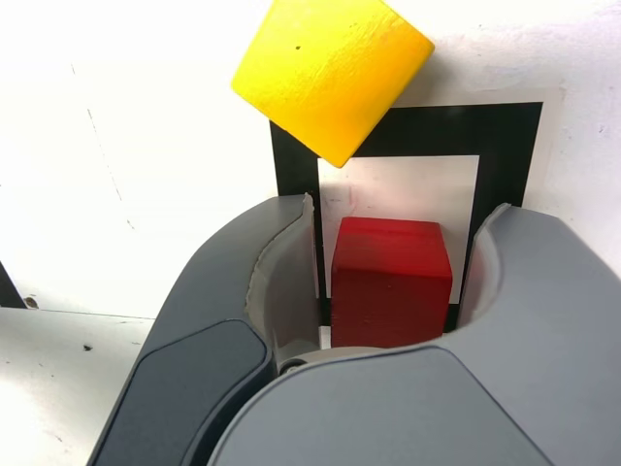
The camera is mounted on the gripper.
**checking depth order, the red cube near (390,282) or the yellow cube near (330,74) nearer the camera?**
The yellow cube.

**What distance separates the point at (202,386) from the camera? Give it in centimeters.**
Roughly 6.4 centimeters.

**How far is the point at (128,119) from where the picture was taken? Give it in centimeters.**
Roughly 15.9 centimeters.

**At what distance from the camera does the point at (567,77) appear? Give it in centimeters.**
Roughly 12.3 centimeters.

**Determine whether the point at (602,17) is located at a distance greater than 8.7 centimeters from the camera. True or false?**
True.

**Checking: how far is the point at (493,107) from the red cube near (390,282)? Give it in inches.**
Roughly 2.8 inches.

